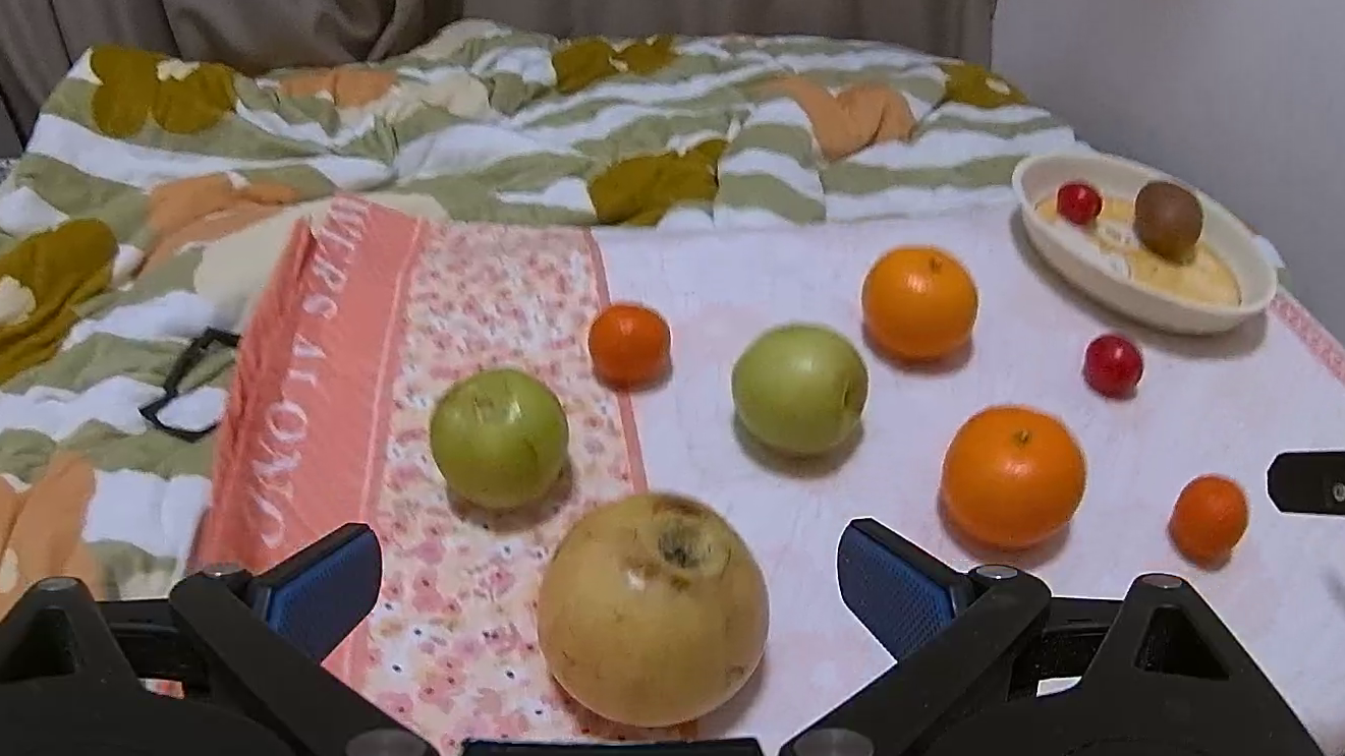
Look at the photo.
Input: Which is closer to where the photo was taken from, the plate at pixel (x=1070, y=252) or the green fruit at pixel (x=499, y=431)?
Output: The green fruit
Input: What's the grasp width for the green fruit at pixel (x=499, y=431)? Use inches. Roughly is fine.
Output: 2 inches
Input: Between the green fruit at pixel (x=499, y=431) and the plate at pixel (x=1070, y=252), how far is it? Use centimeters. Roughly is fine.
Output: 32 centimeters
